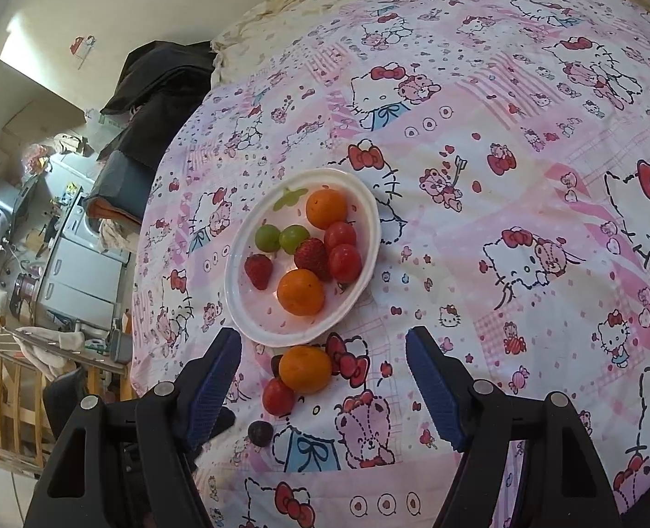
In this picture, how far from the camera is the spot at pixel <366, 77>?
A: 693 mm B: 163 mm C: 1430 mm D: 336 mm
D
Estimate, in the real 3D scene, the distance from the spot at pixel <366, 77> to the spot at pixel <233, 177>.
A: 811 mm B: 263 mm C: 462 mm
B
Check: the spot at pixel <496, 68> nearer than 100 mm to camera?
A: Yes B: No
B
Need the closer of the spot at pixel <233, 177> and the spot at pixel <318, 447> to the camera.
A: the spot at pixel <233, 177> B: the spot at pixel <318, 447>
B
how far is the spot at pixel <318, 447> from the spot at pixel <110, 350> in real life
A: 1738 mm B: 3285 mm C: 920 mm D: 487 mm
A
Tell me how far into the scene the spot at pixel <343, 429> sits, measured from the camera.
A: 743 mm B: 376 mm C: 191 mm
C
Identify whichever of the spot at pixel <110, 350> and the spot at pixel <473, 406> lies farther from the camera.
A: the spot at pixel <473, 406> B: the spot at pixel <110, 350>
B
Estimate how far the spot at pixel <496, 68> lies from the spot at pixel <343, 429> in the physical scene.
A: 38 mm B: 174 mm C: 81 mm D: 374 mm
D
